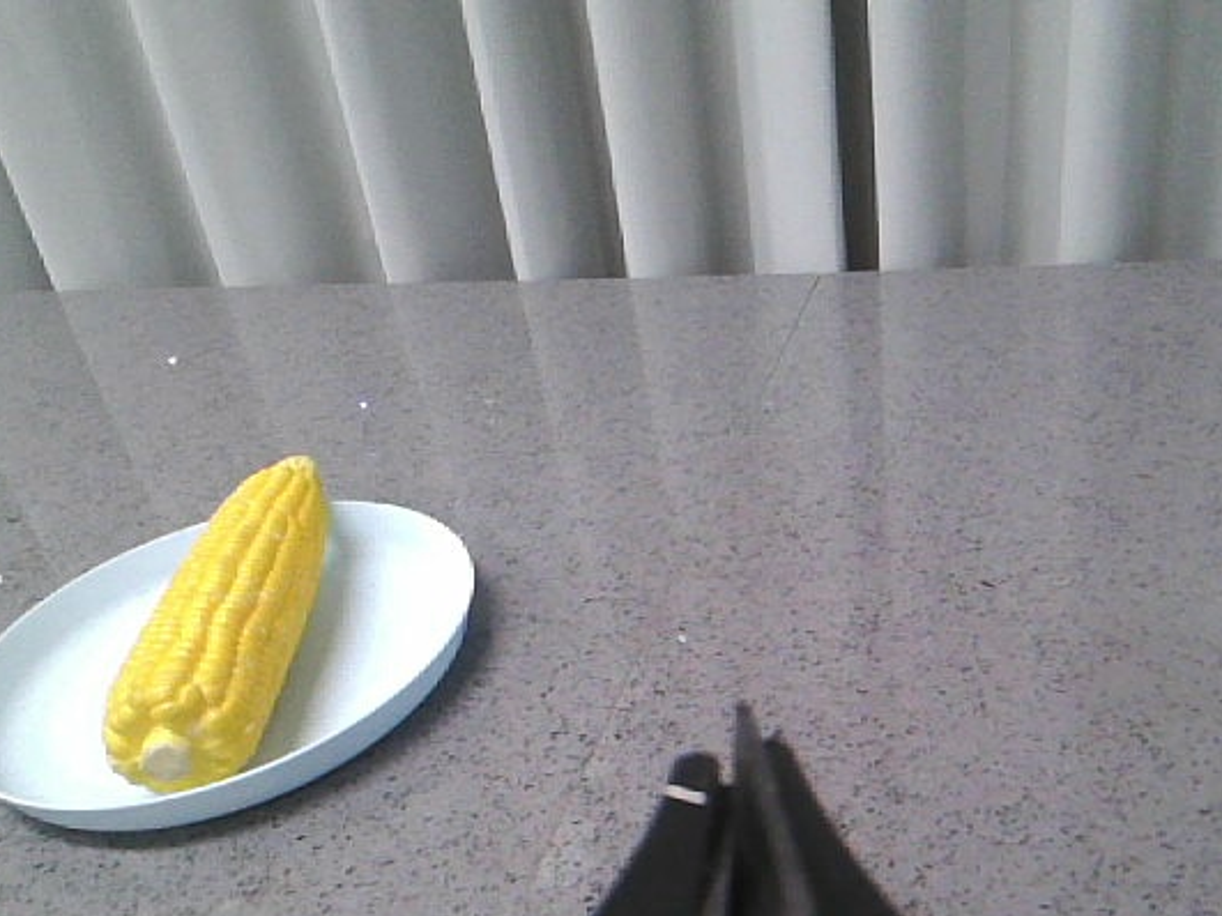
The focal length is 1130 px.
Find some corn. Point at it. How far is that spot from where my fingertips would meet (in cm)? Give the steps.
Where the fingertips would meet: at (746, 836), depth ≈ 11.7 cm
Corn: at (201, 680), depth ≈ 36.5 cm
Ahead = object depth − fingertip depth = 36.5 − 11.7 = 24.8 cm
Right of the fingertips ≈ -16.8 cm
Down from the fingertips ≈ 1.7 cm
Straight-line distance = √(ahead² + right² + down²) = √(24.8² + (-16.8)² + 1.7²) = 30.0 cm
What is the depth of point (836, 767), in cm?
35.6
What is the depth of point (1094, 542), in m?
0.447
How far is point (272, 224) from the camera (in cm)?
86.1
